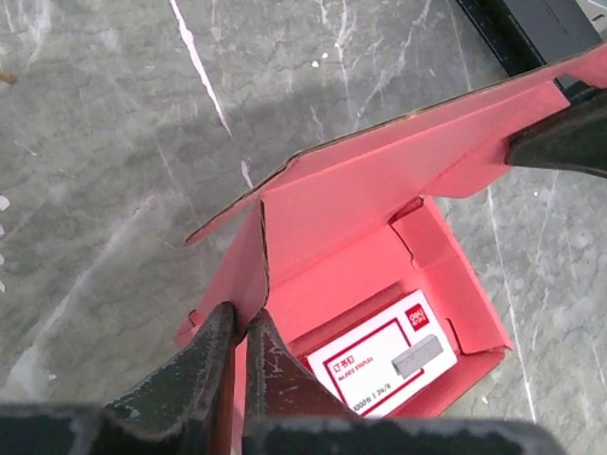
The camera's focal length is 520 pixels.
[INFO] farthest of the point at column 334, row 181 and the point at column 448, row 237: the point at column 448, row 237
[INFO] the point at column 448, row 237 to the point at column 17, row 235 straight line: 17.9cm
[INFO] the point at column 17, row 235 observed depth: 17.6cm
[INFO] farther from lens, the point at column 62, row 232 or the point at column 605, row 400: the point at column 605, row 400
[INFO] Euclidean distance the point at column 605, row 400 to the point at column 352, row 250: 21.4cm
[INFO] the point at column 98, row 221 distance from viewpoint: 19.3cm
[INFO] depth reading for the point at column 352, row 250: 23.7cm
